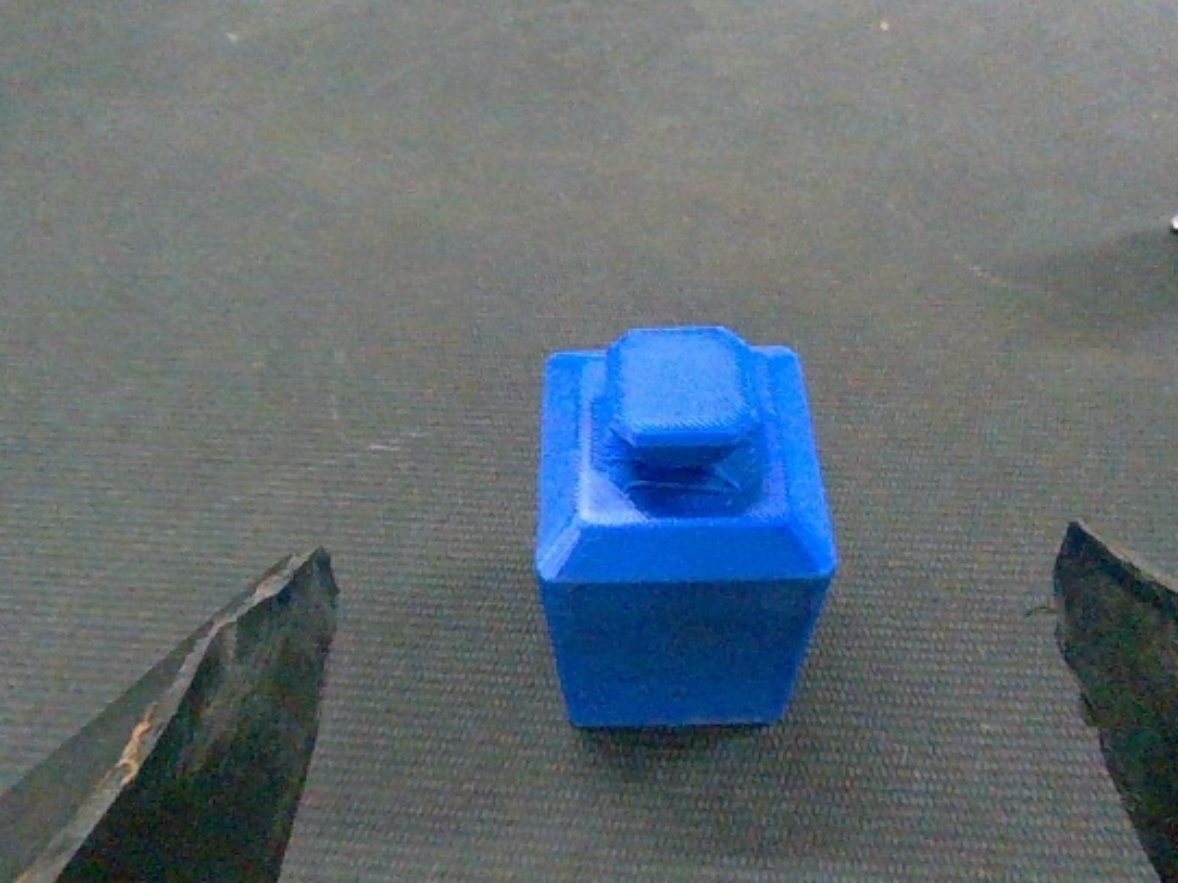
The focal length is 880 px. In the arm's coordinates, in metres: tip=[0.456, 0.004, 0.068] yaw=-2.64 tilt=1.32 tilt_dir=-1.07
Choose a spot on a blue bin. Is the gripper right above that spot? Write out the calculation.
Blue bin: at (683, 533)
Going straight down, the gripper lands at: (674, 850)
Offset right in the picture ≈ 0.001 m
Offset up in the picture ≈ 0.021 m
Picture right, in the arm's axes = (cos(yaw), sin(yaw)) = (cos(-2.64), sin(-2.64)) = (-0.877, -0.481)
Picture up, in the arm's axes = (-sin(yaw), cos(yaw)) = (0.481, -0.877)
Move = offset right * picture right + offset up * picture up = 0.001 * (-0.877, -0.481) + 0.021 * (0.481, -0.877) = (0.009, -0.019) m
Target = tip + move = (0.456, 0.004) + (0.009, -0.019) = (0.465, -0.015) m
Length of the move = sqrt(0.009^2 + (-0.019)^2) = 0.021 m
Lined up (within 0.02 m)? 0.021 >= 0.02, so no
